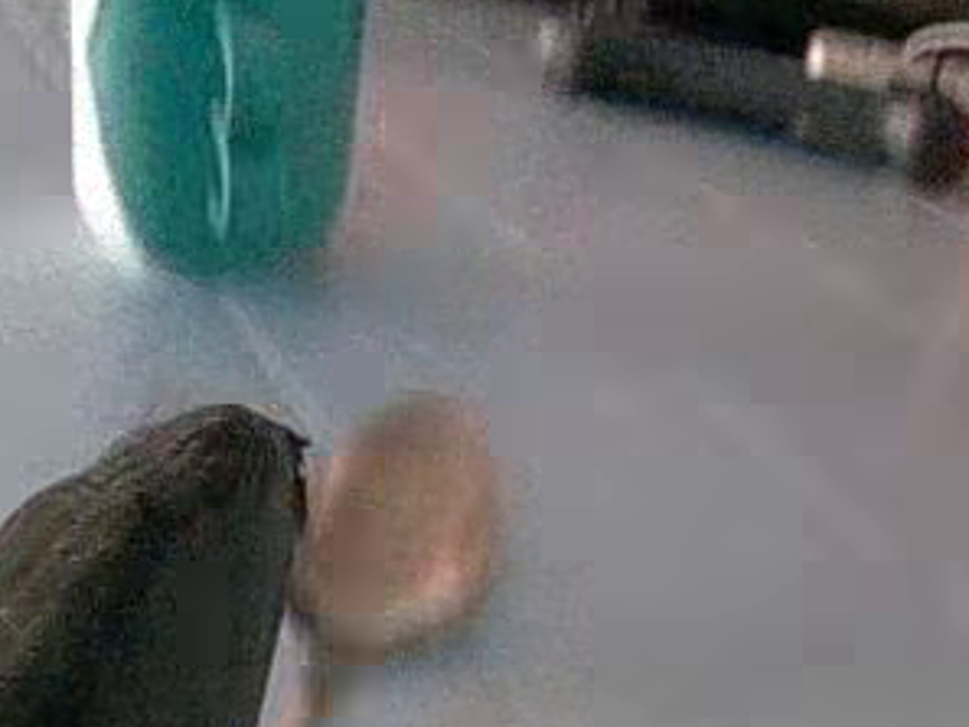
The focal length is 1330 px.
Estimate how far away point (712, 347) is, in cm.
41.1
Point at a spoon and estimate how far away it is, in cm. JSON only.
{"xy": [402, 510], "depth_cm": 27.3}
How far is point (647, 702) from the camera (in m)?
0.259
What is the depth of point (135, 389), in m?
0.328
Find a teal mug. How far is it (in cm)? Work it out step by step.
Position in the image: (213, 11)
Opposite edges: (72, 62), (355, 86)
Size in the image = √((355 − 72)² + (86 − 62)²) = 284 px
Actual size ≈ 7.5 cm
Distance from the camera = focal length × actual size ÷ size in the image = 1330 × 7.5 ÷ 284 = 35.1 cm
